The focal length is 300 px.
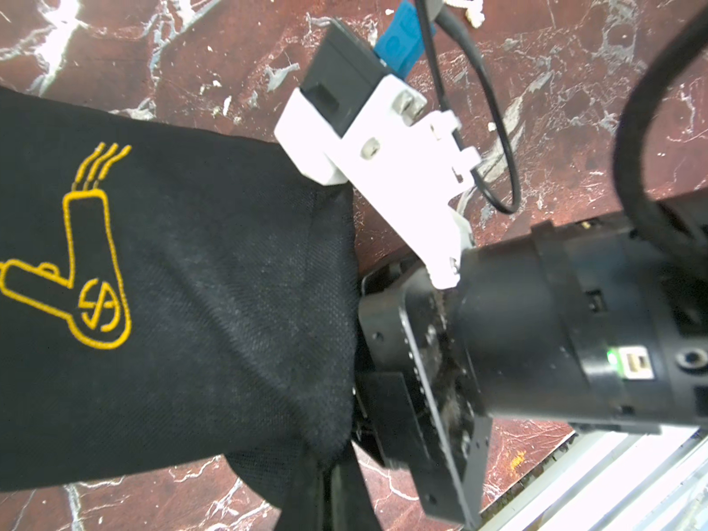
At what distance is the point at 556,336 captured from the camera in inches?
3.29

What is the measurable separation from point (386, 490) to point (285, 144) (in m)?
0.214

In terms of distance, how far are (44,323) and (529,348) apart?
18.9 cm

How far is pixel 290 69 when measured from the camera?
7.62 inches

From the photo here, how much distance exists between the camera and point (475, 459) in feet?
0.317

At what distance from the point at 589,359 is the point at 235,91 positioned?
21.7 centimetres

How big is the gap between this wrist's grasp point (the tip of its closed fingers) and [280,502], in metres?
0.049

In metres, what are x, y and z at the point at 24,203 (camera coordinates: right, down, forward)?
(-0.159, -0.028, 0.128)

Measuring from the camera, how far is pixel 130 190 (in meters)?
0.129

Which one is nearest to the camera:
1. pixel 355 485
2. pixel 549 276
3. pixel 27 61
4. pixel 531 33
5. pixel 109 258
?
pixel 355 485

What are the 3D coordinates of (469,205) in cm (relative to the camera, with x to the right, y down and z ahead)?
(7.8, -3.9, 21.3)

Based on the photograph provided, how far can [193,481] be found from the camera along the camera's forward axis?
186 mm

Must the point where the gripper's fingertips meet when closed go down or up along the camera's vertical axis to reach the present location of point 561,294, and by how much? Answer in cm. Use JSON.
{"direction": "up", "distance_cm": 4.3}

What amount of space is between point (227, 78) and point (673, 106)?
315 millimetres

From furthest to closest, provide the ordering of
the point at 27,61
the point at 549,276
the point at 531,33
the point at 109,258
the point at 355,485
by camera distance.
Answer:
1. the point at 531,33
2. the point at 27,61
3. the point at 109,258
4. the point at 549,276
5. the point at 355,485

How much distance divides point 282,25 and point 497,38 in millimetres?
148

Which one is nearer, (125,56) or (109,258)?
(109,258)

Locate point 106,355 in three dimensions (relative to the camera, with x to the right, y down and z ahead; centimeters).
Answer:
(-10.7, 3.6, 11.8)

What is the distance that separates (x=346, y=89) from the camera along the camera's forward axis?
0.099 m

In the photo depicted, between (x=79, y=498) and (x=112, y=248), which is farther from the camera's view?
(x=79, y=498)

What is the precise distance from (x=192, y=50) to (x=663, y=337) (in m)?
0.254

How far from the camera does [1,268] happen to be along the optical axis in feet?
0.395

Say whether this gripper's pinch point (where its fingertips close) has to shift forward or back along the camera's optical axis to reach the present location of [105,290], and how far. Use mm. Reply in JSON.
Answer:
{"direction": "forward", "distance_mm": 28}

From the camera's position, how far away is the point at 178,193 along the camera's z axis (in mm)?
130

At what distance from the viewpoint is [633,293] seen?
0.259ft

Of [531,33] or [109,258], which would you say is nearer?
[109,258]

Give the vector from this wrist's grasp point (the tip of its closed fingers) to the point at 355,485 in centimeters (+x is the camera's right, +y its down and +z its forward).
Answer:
(0.9, -0.3, -2.6)
